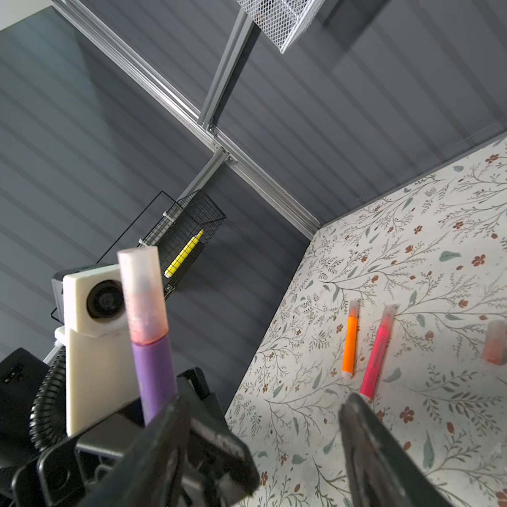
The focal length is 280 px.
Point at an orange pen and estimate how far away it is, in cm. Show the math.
Position in the image: (349, 343)
Edges: (347, 374), (355, 301)
Apparent size = √((355 - 347)² + (374 - 301)²) = 73 px
True size ≈ 12.2 cm
Distance = focal length · true size / apparent size = 280 · 12.2 / 73 = 46.8 cm
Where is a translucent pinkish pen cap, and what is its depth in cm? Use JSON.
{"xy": [142, 299], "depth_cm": 11.4}
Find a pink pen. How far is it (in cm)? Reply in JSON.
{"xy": [377, 354], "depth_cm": 38.9}
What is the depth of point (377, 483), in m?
0.069
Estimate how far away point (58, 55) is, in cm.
73.0
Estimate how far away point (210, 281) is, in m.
0.771
